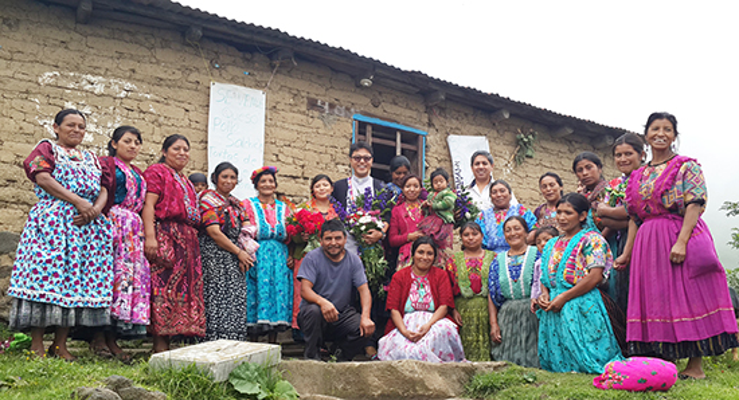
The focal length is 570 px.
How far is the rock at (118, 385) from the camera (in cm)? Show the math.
Opposite edges: (102, 381), (133, 384)
Physical size ≈ 15.2 cm
Size in pixels = √((133 - 102)² + (384 - 381)²) = 31 px
Depth = focal length · physical size / size in pixels = 570 · 15.2 / 31 = 279.5 cm
